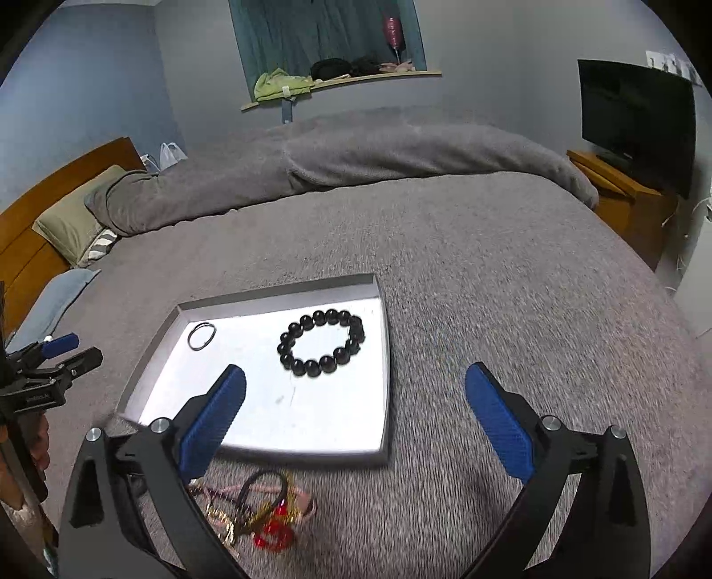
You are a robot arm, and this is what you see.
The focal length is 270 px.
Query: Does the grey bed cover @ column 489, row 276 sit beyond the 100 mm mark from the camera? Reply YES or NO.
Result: YES
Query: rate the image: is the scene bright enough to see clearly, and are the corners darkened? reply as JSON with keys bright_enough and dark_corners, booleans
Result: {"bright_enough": true, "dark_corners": true}
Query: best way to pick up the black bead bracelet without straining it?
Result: Pinch a bead gently, lift slowly
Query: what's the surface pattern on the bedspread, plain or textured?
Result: It's textured, with a fine mottled grey weave.
